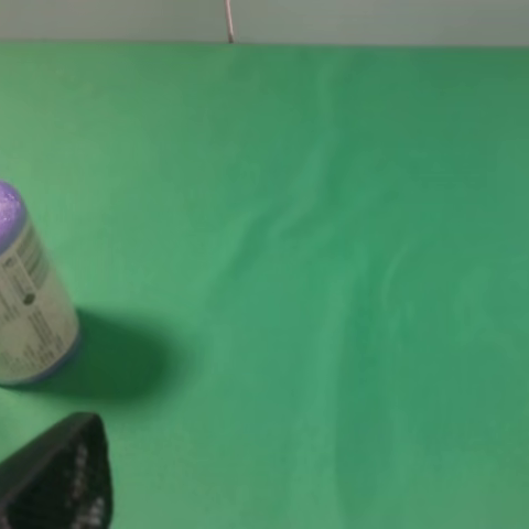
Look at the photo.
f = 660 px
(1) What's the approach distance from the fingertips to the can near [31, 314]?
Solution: About 0.225 m.
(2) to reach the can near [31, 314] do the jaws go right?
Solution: no
